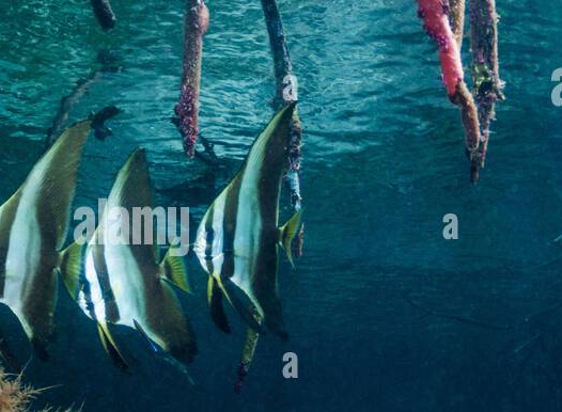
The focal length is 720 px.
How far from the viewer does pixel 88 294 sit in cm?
359

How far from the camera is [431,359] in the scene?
232ft

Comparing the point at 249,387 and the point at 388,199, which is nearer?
the point at 388,199

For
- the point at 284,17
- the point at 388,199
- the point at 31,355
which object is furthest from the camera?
the point at 388,199

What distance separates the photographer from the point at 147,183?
3.50 metres

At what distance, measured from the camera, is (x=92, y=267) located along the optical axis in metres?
3.59

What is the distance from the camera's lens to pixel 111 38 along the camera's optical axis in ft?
50.0

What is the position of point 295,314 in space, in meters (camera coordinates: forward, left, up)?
(48.27, -0.79, -7.27)

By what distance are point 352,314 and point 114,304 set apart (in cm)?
4621

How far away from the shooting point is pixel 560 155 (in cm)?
2343

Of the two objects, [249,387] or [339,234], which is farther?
[249,387]

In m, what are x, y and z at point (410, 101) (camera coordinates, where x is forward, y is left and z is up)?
(19.15, -3.04, 2.50)

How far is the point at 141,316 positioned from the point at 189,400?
37.8 metres

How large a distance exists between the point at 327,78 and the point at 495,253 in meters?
18.7

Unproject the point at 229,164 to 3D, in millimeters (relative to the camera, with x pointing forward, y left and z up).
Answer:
(8313, 622, 458)

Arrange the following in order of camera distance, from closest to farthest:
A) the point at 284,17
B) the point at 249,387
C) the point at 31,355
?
the point at 284,17 < the point at 31,355 < the point at 249,387

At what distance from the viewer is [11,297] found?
335cm

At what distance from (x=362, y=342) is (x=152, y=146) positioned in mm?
43764

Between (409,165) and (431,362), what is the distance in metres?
52.0

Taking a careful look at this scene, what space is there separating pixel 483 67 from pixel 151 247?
6.39 ft

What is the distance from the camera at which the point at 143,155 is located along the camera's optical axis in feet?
11.5

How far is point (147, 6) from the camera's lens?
1402cm

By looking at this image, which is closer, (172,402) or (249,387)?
(172,402)
